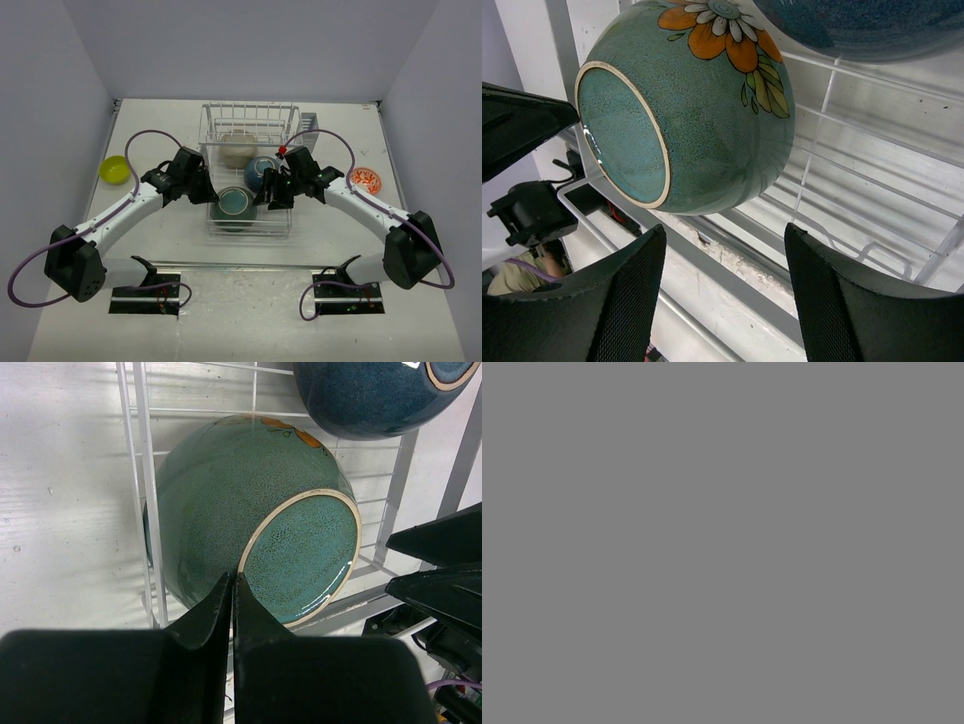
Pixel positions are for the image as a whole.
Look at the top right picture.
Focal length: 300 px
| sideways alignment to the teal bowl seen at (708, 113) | left by 1 centimetre |
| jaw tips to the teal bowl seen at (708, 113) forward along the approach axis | 4 centimetres |
